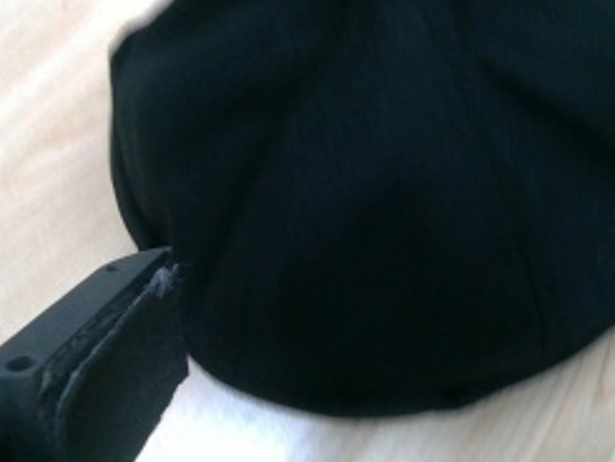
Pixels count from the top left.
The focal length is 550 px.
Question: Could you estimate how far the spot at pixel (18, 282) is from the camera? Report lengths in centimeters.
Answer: Approximately 22.8 centimeters.

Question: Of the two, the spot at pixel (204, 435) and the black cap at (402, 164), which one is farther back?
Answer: The spot at pixel (204, 435) is the farther one.

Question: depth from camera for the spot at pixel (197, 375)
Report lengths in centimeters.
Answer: Looks like 20.3 centimeters.

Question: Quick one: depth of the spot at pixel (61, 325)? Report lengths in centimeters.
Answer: I'd estimate 7.2 centimeters.

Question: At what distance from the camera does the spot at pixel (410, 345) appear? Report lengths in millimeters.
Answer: Estimated at 161 millimeters.

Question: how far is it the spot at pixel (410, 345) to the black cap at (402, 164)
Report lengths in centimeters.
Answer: 5.6 centimeters or so.

